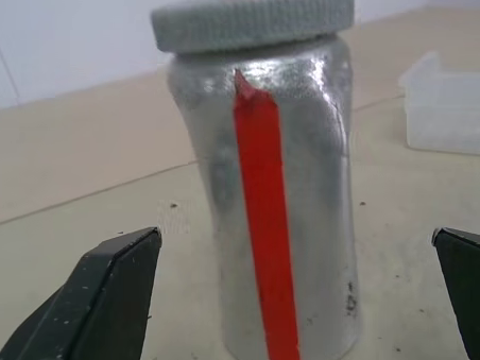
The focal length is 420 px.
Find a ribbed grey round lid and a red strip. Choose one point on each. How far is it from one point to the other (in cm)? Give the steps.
Ribbed grey round lid: pixel (284, 14), depth ≈ 8.4 cm
Red strip: pixel (255, 109), depth ≈ 9.2 cm
Gap across the image ≈ 1.8 cm
Depth gap = 9.2 − 8.4 = 0.8 cm
Straight-line distance = √(gap across the image² + depth gap²) = √(1.8² + 0.8²) = 2.0 cm
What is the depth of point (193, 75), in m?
0.094
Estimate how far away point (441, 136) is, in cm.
25.7
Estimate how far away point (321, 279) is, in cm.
12.0
